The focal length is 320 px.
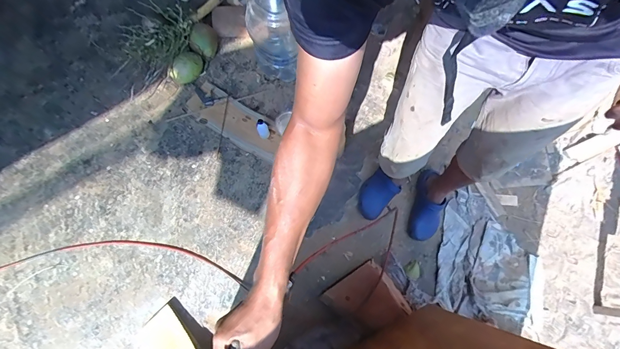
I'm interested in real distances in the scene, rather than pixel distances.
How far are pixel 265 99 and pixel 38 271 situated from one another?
41.23 inches

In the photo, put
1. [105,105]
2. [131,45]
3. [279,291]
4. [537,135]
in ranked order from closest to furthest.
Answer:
[279,291]
[537,135]
[131,45]
[105,105]

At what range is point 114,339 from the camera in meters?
1.103

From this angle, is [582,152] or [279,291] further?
[582,152]

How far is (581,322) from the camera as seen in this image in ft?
3.818

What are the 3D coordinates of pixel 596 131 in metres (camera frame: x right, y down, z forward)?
(1.168, -0.175, 1.324)

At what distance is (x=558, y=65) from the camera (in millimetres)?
541

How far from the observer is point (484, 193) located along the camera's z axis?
1304 millimetres

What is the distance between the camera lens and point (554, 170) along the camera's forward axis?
131.6 centimetres

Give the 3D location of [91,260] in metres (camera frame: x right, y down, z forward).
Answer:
(-0.800, 0.316, 1.192)

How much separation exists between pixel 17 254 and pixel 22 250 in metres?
0.023

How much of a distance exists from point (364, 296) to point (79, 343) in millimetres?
990

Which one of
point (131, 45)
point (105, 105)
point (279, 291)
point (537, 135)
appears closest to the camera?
point (279, 291)

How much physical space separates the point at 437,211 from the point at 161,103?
1198 millimetres

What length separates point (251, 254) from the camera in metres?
1.173

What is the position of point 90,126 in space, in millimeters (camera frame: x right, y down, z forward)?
(-913, -201, 1351)

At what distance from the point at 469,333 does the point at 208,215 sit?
2.980 ft

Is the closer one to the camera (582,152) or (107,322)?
(107,322)

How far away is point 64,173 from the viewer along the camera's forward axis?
130.6cm

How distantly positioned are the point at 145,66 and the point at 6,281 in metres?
0.930

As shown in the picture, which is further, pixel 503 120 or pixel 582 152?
pixel 582 152

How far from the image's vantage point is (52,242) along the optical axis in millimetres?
1209

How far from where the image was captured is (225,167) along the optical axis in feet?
4.197
